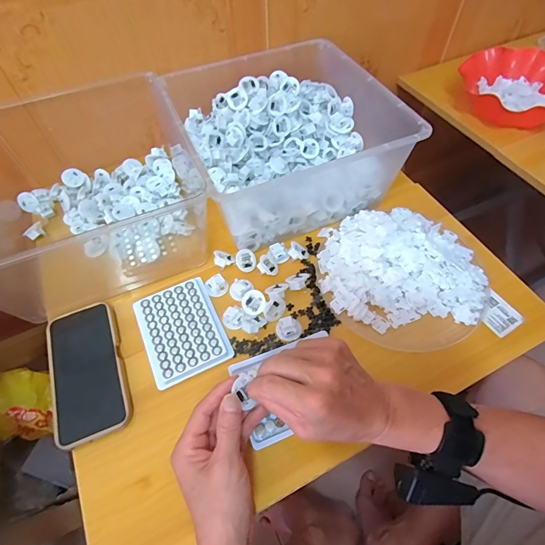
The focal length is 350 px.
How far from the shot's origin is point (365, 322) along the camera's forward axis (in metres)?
0.447

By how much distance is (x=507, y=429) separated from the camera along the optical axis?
306mm

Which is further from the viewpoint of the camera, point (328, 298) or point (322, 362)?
point (328, 298)

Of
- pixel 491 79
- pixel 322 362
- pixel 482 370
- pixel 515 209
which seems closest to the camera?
pixel 322 362

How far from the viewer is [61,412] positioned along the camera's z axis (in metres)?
0.387

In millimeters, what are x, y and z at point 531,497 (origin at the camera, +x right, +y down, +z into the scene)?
(221, 192, 300)

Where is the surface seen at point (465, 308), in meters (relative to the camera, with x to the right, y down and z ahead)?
(0.247, 0.046, 0.449)

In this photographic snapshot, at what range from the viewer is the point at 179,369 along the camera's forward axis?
1.355ft

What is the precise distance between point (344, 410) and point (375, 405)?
0.037 m

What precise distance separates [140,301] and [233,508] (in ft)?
0.883

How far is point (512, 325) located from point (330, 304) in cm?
22.8

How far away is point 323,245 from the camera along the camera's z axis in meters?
0.509

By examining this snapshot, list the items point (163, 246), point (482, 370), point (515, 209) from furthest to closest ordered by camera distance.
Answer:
point (515, 209) > point (163, 246) > point (482, 370)

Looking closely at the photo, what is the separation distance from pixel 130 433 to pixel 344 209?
0.405 m

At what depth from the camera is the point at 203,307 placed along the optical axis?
0.456 meters

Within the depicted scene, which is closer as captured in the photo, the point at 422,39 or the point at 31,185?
the point at 31,185

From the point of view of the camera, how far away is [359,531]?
0.637m

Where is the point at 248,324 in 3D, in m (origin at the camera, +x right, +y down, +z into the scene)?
(-0.031, 0.065, 0.440)

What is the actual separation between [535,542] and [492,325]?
25.0cm

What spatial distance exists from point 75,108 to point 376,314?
1.721 feet

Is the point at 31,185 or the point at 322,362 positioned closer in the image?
the point at 322,362

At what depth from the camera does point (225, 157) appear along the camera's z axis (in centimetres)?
52.9

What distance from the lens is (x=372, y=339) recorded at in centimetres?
43.5
